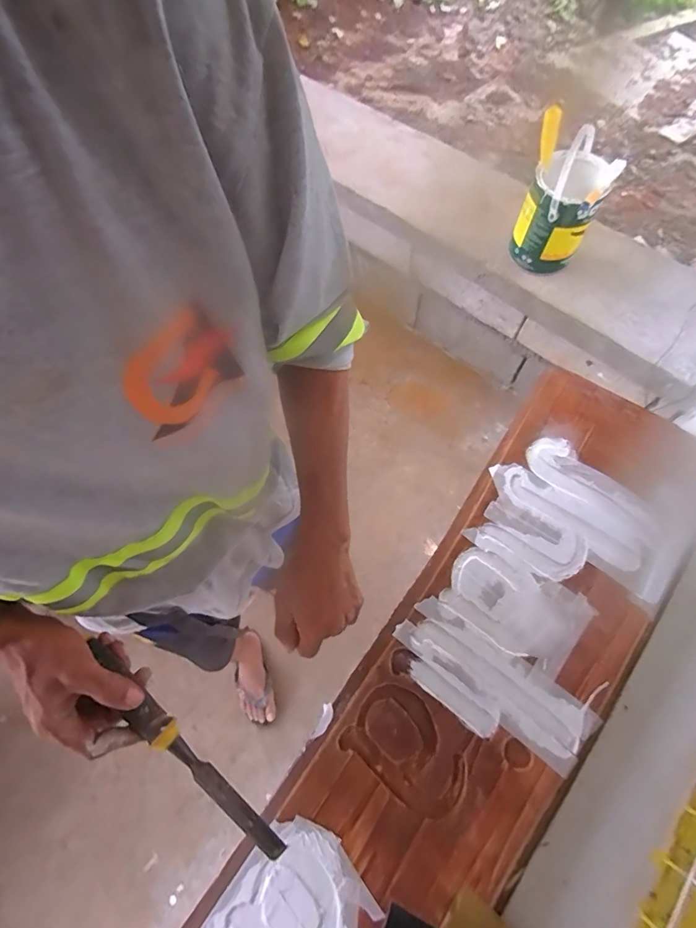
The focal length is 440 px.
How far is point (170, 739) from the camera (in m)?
0.374
